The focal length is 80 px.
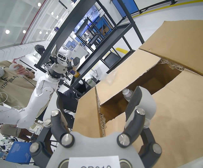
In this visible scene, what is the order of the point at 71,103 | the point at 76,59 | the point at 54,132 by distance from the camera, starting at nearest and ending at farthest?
the point at 54,132, the point at 76,59, the point at 71,103

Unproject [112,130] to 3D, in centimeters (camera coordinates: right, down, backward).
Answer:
(2.9, 11.2, -18.8)

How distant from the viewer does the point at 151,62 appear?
8.14 inches

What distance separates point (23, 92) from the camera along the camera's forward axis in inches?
22.80

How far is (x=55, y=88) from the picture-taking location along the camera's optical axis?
431 millimetres

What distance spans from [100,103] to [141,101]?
8.12 inches

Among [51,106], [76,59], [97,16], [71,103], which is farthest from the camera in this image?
[97,16]

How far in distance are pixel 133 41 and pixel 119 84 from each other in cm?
198.7

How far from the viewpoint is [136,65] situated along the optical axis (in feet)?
0.794

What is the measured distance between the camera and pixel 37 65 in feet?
1.977

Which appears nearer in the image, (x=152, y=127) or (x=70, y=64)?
(x=152, y=127)

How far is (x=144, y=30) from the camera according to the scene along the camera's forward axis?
1.740 m

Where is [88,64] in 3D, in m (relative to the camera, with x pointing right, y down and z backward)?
(-0.126, -0.201, -0.795)

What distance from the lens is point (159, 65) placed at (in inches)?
8.72

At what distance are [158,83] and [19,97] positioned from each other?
89.3 cm

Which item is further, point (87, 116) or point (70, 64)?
point (70, 64)

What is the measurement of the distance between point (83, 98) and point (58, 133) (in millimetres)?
303

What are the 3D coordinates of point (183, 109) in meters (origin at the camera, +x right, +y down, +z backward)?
(0.128, 0.039, -0.110)

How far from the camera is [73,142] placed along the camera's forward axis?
0.057m

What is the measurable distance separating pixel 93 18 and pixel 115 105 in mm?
3341

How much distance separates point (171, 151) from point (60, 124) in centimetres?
15.0

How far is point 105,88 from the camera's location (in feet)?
0.985

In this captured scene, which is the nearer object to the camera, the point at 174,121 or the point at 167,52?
the point at 174,121
